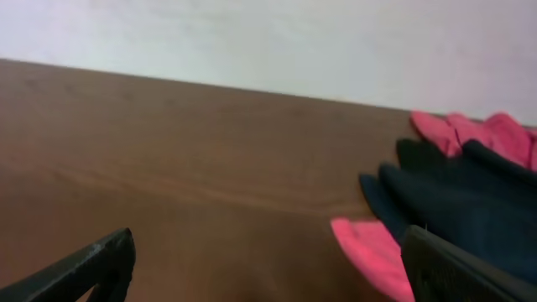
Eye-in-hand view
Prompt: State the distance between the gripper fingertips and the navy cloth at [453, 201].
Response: about 27.0 centimetres

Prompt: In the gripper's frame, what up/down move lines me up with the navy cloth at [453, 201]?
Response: down: 9.5 centimetres

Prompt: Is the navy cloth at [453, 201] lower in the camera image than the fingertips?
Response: no

